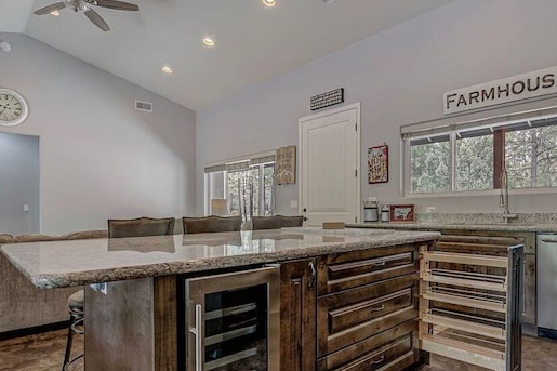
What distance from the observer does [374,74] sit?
4.63m

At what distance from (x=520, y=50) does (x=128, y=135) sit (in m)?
6.54

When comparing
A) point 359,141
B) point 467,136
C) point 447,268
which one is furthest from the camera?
point 359,141

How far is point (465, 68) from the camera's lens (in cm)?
378

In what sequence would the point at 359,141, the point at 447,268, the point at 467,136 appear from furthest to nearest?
the point at 359,141, the point at 467,136, the point at 447,268

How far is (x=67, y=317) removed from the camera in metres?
3.26

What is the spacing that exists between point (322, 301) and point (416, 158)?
3.13 metres

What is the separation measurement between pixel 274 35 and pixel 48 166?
176 inches

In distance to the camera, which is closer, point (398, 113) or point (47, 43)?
point (398, 113)

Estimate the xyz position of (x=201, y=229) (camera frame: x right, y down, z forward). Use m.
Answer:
(-0.60, 0.35, 2.87)

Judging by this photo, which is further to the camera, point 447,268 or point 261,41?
point 261,41

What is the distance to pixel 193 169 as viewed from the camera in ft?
26.5

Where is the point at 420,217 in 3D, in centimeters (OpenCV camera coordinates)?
(161, 37, 405)

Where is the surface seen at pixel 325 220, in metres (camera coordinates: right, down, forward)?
(0.68, 0.51, 5.21)

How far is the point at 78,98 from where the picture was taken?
22.3 feet

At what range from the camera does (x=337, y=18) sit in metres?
4.37

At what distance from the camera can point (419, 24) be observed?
418 centimetres

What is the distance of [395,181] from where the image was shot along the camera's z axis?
4.33 metres

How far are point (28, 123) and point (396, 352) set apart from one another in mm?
6769

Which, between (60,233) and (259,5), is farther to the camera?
(60,233)

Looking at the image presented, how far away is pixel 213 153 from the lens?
7553 mm

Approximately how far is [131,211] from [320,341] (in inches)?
252

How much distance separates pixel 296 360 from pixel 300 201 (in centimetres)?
414
